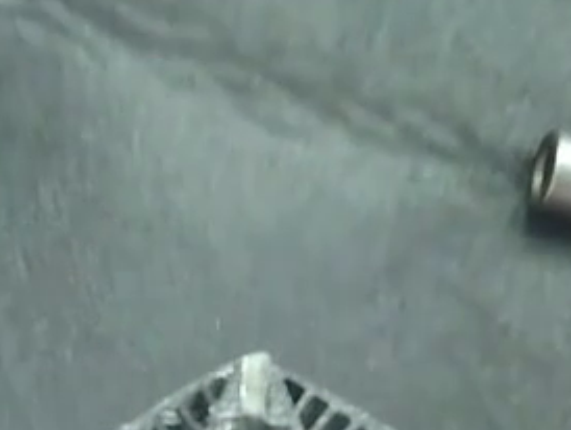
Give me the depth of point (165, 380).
194 millimeters
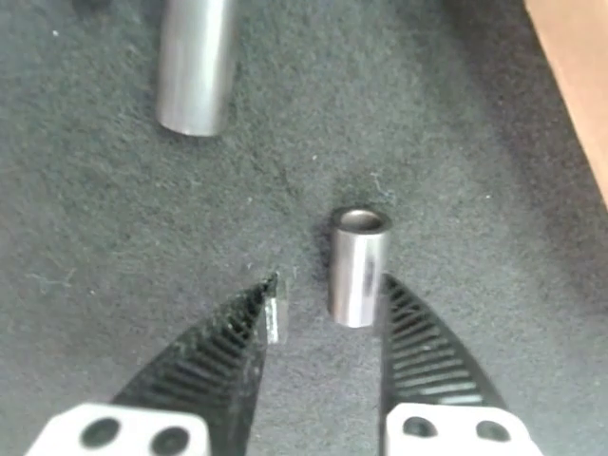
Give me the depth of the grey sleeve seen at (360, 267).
133 millimeters
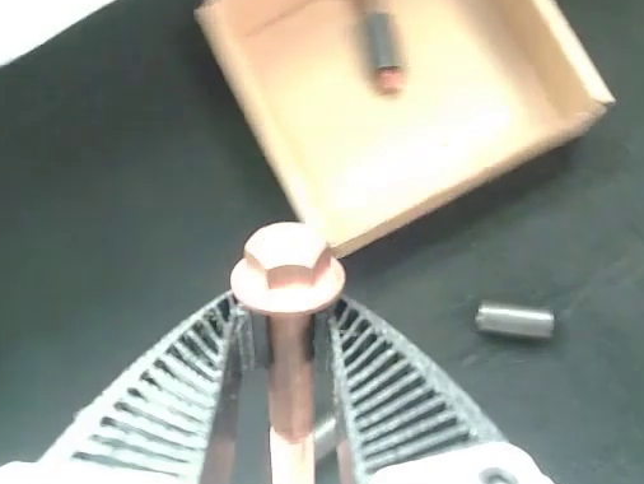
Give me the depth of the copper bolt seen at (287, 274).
117 millimeters
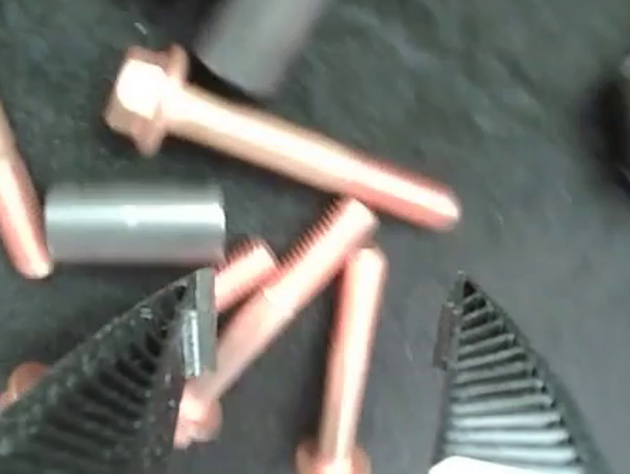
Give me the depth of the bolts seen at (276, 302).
135 millimeters
